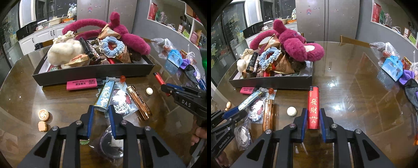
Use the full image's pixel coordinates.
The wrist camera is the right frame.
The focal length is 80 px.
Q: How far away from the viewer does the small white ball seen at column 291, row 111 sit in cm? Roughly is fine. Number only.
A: 14
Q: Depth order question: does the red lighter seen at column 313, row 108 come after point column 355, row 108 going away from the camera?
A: no
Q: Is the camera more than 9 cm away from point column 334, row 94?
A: yes
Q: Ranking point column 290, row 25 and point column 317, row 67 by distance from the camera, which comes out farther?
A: point column 290, row 25
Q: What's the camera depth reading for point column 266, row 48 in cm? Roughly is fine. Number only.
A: 17
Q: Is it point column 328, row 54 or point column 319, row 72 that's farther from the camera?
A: point column 328, row 54
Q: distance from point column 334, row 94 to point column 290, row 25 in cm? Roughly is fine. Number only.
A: 160
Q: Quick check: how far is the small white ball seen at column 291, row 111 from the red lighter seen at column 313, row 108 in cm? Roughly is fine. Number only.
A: 5
